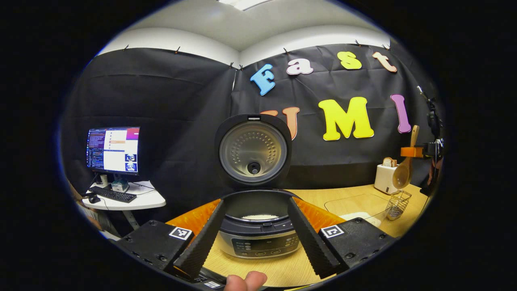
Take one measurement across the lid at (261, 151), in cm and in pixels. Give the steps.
Physical span ≈ 19.5 cm
Edge pixels: (216, 151), (290, 151)
Span in the image = 290 - 216 = 74 px
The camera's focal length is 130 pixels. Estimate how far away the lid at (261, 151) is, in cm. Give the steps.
Depth = focal length * physical span / span in the image = 130 * 19.5 / 74 = 34.3 cm
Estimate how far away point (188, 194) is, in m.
0.80
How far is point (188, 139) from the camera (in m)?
0.85
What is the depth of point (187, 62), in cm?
74.3
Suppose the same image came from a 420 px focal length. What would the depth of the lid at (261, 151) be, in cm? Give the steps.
Depth = focal length * physical span / span in the image = 420 * 19.5 / 74 = 110.7 cm
